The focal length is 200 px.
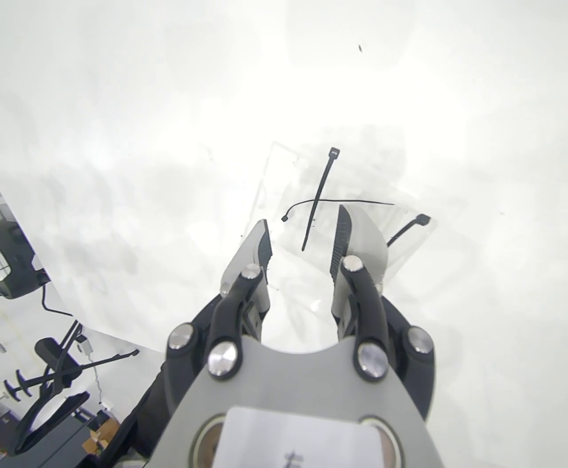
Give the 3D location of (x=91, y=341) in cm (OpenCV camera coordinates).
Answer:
(-262.8, 153.6, 246.9)

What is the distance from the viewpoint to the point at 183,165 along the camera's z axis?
7.36 inches

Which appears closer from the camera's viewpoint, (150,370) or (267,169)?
(267,169)

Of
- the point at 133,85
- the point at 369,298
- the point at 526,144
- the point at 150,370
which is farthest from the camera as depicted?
the point at 150,370

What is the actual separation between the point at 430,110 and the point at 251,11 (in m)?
0.13

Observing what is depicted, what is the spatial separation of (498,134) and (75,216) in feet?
1.51

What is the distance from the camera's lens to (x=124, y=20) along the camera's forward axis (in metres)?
0.16

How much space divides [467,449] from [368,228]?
0.778ft

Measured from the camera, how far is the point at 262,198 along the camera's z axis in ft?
0.56

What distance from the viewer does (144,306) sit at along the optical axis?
0.952ft

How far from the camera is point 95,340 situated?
7.891 feet

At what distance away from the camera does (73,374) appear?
1738 millimetres

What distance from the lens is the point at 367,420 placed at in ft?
0.15

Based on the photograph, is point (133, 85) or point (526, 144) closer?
point (526, 144)

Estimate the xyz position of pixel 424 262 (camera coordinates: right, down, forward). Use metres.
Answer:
(0.088, 0.031, 0.141)

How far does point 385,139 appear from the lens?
0.13m

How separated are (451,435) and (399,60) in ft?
0.98
